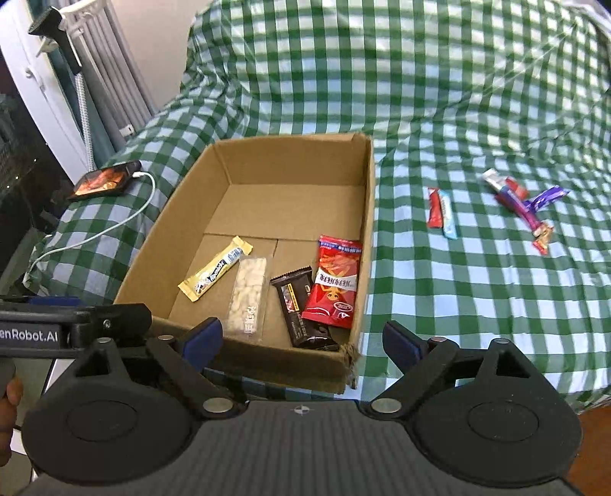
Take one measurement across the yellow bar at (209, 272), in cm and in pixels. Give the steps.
True size ≈ 12.2 cm
Endpoints: (184, 295), (245, 241)
Size in pixels = √((245 − 184)² + (295 − 241)²) = 81 px
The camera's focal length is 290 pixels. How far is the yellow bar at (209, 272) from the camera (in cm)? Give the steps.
Distance = focal length × true size / size in pixels = 290 × 12.2 / 81 = 43.7 cm
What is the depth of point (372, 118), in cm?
62.8
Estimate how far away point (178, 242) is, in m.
0.406
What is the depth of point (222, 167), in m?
0.510
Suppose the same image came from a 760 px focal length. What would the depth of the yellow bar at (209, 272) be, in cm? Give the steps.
Distance = focal length × true size / size in pixels = 760 × 12.2 / 81 = 114.5 cm
